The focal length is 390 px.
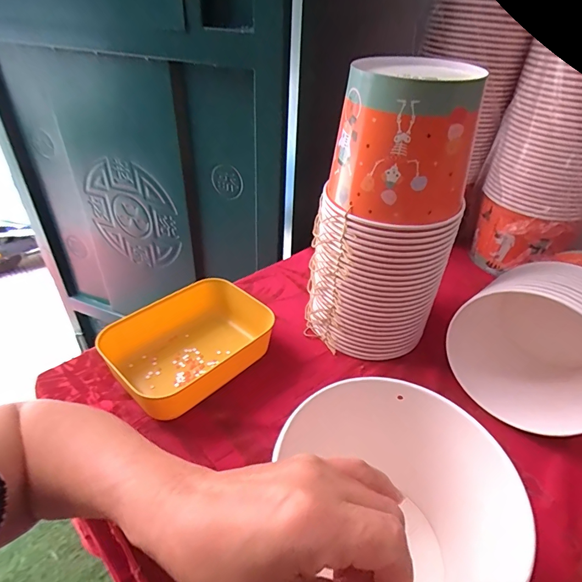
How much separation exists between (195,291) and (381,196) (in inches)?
11.14

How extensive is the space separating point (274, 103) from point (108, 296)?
3.041 feet

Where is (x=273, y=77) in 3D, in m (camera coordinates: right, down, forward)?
(-0.026, -0.327, 0.590)

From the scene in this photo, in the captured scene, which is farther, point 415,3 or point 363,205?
point 415,3

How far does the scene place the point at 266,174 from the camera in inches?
26.96

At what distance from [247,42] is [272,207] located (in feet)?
0.863

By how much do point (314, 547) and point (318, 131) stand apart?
2.184 feet

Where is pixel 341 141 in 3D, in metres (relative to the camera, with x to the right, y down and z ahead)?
(0.054, -0.159, 0.412)

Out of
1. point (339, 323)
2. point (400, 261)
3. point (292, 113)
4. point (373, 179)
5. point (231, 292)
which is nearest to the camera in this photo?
point (373, 179)

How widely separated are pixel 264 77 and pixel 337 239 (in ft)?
1.057

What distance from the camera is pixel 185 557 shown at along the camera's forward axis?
17.7cm

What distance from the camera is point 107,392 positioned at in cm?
46.2

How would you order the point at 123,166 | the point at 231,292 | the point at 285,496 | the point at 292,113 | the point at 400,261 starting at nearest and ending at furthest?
the point at 285,496 < the point at 400,261 < the point at 231,292 < the point at 292,113 < the point at 123,166

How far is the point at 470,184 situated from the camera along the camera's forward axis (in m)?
0.684

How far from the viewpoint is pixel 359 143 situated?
0.391 metres

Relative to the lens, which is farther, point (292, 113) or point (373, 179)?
point (292, 113)

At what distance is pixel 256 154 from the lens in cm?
67.0

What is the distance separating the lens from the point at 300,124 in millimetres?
661

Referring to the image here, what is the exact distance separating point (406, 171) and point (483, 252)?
414mm

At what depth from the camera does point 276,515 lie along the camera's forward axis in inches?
6.59

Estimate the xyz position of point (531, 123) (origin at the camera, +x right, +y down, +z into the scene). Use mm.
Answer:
(344, -239, 551)

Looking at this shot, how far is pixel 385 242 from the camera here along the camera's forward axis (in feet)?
1.422

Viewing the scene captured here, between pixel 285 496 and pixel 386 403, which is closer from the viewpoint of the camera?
pixel 285 496
